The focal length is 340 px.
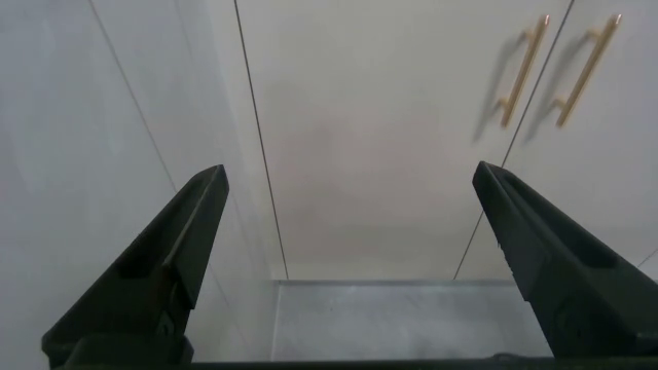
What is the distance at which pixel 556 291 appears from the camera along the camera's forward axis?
0.09 metres

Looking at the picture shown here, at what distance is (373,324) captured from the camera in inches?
30.38

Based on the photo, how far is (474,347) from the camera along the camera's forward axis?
0.74 m

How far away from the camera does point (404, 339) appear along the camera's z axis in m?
0.75

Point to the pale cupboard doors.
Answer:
[359, 134]

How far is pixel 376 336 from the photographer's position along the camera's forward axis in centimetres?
75.6

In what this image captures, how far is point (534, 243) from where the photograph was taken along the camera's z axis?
3.71 inches

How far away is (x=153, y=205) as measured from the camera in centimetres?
27.0

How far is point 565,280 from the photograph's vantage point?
8.2 centimetres
